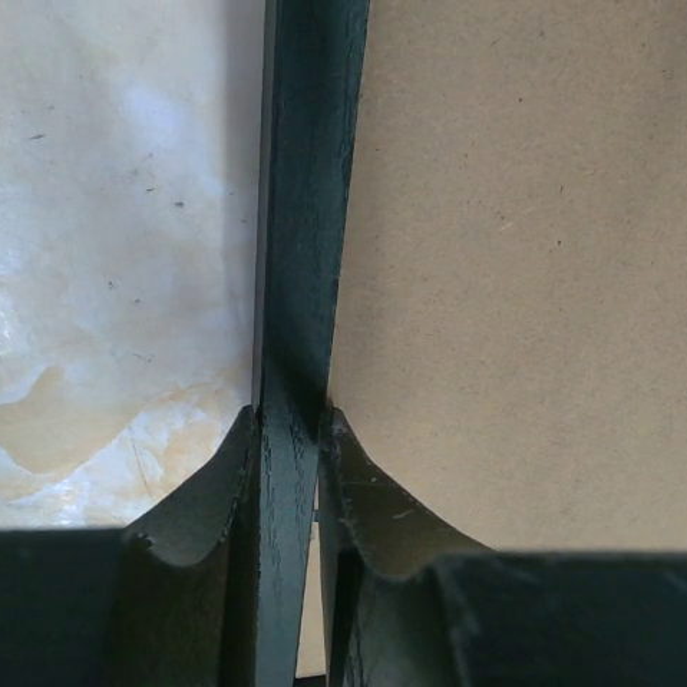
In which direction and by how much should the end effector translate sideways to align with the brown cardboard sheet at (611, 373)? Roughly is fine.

81 millimeters right.

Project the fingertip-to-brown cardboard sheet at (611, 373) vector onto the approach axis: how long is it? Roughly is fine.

About 15 millimeters.

